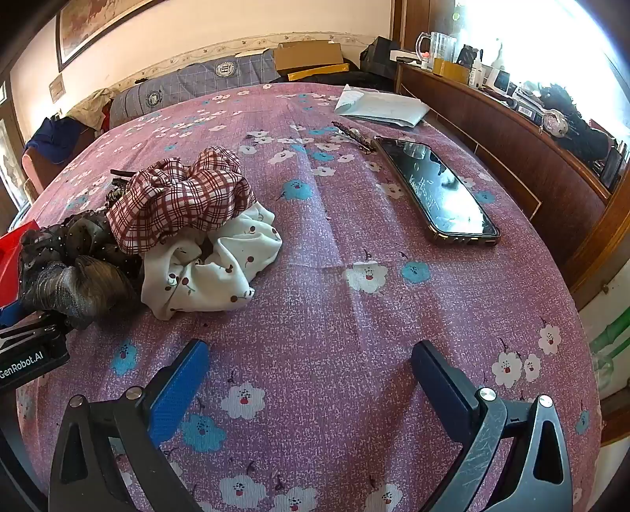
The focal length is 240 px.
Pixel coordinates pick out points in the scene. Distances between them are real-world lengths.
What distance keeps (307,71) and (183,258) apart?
1.251 meters

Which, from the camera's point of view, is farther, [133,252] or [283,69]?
[283,69]

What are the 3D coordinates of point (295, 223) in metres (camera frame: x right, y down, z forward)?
(-0.011, -0.032, 0.162)

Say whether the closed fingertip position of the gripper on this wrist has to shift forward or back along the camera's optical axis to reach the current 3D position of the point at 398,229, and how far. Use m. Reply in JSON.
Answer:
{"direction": "forward", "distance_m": 0.033}

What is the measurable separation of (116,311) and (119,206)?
2.93 inches

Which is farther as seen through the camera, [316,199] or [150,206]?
[316,199]

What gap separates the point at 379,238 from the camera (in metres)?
0.158

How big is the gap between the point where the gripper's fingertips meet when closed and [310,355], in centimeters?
1.9

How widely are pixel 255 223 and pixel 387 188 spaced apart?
0.122m

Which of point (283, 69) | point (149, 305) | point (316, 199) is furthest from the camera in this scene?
point (283, 69)

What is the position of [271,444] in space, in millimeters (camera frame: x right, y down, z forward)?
(-17, 75, 84)

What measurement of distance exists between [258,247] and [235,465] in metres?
0.111

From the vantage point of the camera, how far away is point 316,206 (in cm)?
17.5

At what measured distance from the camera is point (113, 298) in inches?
4.03

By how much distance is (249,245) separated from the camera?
124 millimetres

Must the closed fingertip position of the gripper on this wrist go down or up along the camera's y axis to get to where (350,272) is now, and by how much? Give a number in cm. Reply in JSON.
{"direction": "up", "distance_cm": 3.6}

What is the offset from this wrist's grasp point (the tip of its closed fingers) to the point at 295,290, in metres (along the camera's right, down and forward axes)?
(-0.010, -0.026, 0.003)

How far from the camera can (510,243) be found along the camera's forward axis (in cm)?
15.6

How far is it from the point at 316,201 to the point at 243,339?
0.114 metres

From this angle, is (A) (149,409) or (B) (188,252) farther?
(B) (188,252)

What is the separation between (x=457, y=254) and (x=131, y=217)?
19.5cm

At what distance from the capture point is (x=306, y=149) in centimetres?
23.6

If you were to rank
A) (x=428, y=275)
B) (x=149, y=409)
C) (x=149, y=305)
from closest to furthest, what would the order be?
(x=149, y=409) < (x=149, y=305) < (x=428, y=275)

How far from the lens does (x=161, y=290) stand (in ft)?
0.334

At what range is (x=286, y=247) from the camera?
0.491 feet

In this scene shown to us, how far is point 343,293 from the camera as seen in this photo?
13.2 centimetres

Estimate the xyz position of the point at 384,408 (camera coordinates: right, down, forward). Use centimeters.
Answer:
(3.4, 6.3, 9.4)
